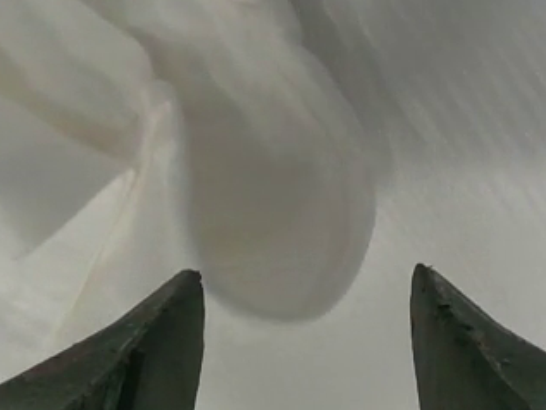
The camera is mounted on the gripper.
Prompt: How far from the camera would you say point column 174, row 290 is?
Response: 12.6 centimeters

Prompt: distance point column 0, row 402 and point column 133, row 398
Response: 1.6 centimeters

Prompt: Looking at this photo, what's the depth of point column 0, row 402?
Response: 8.0 centimeters

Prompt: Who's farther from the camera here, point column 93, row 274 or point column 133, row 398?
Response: Point column 93, row 274

